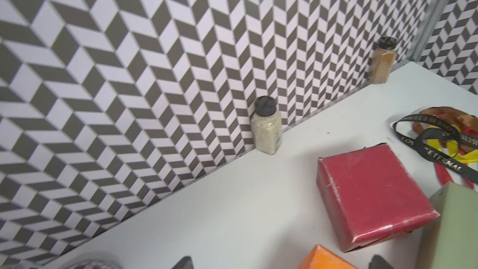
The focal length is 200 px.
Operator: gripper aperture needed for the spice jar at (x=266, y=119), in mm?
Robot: 62 millimeters.
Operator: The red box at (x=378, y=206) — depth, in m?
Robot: 0.304 meters.
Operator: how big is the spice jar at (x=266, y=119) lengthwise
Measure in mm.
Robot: 123 millimeters.
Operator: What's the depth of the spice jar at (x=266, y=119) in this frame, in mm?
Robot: 403 millimeters.
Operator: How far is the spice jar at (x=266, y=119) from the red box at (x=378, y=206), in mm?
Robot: 231 millimeters.
